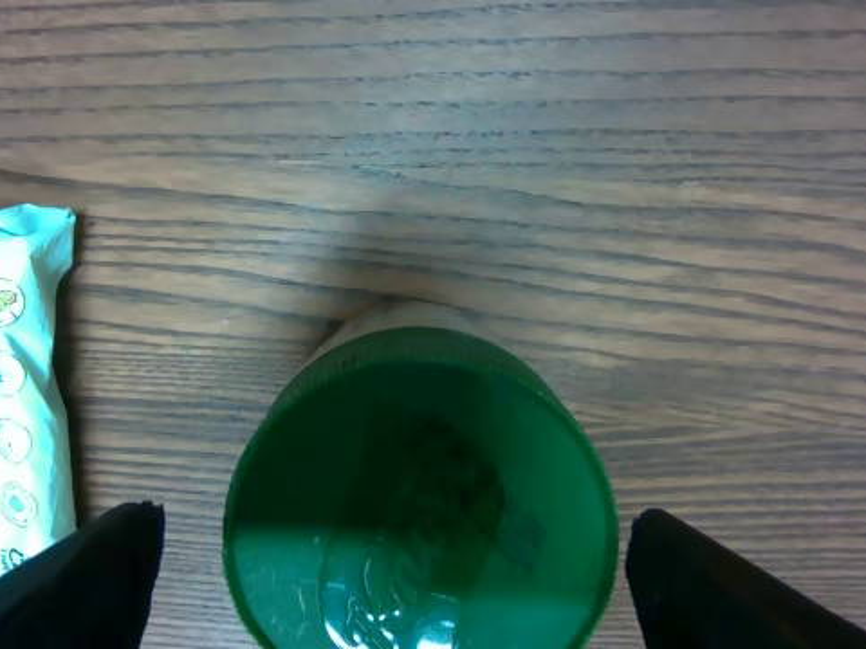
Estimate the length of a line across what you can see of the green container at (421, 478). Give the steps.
Actual size ~ 5.7 cm
Opposite edges: (231, 485), (608, 485)
Size in the image = 608 - 231 = 377 px
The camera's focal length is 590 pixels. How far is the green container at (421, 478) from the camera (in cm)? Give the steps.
Depth = focal length * actual size / size in the image = 590 * 5.7 / 377 = 8.9 cm
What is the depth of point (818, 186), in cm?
16.9
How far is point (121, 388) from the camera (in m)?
0.18
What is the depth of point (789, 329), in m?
0.17
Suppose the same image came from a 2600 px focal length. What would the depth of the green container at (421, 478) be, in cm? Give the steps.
Depth = focal length * actual size / size in the image = 2600 * 5.7 / 377 = 39.3 cm
